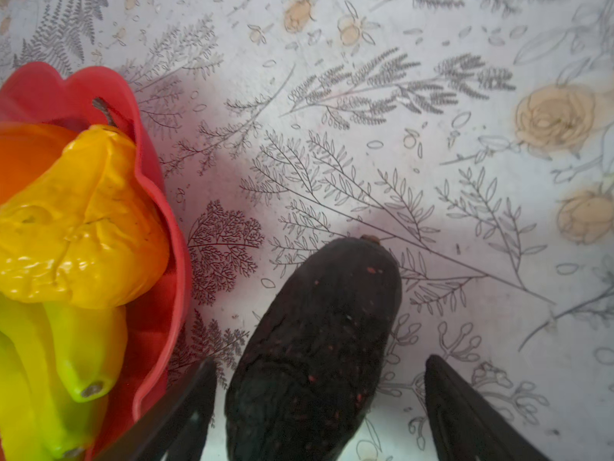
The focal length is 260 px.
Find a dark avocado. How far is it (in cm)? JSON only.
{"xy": [306, 377], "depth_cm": 7.8}
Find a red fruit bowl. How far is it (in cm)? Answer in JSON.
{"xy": [37, 98], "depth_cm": 16.6}
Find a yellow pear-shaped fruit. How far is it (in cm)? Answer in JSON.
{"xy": [76, 245], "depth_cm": 10.7}
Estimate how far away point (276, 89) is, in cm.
15.6
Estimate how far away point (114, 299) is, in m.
0.121
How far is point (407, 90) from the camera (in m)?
0.129
